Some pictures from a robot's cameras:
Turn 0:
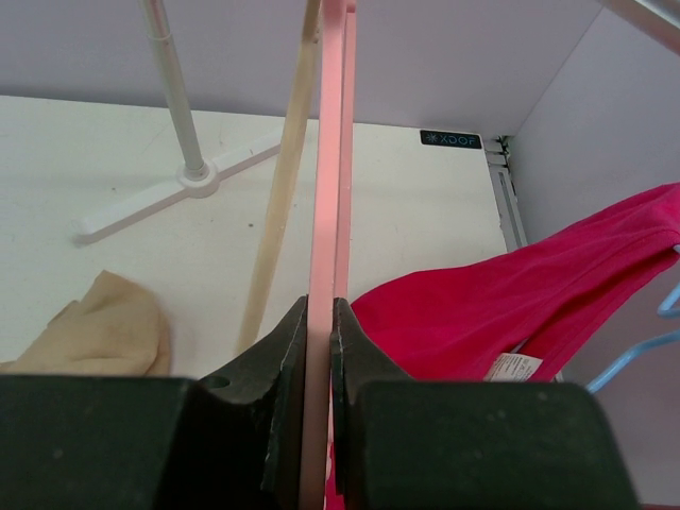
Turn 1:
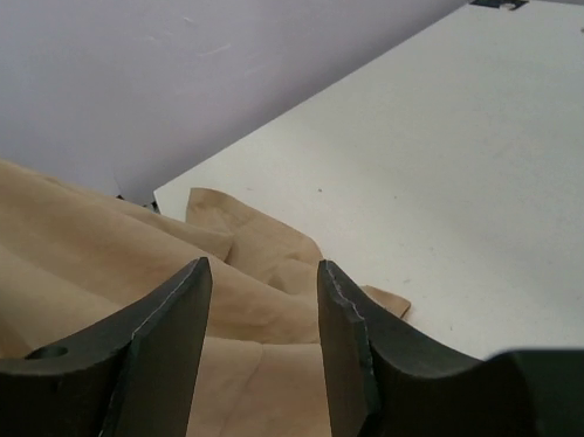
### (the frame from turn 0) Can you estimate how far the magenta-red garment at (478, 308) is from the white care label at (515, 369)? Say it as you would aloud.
Twelve centimetres

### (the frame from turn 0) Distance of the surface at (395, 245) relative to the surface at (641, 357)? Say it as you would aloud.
Thirty-three centimetres

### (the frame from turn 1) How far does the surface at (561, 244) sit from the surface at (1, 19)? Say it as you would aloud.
Seventy-two centimetres

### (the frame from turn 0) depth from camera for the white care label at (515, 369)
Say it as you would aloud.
Twenty-five centimetres

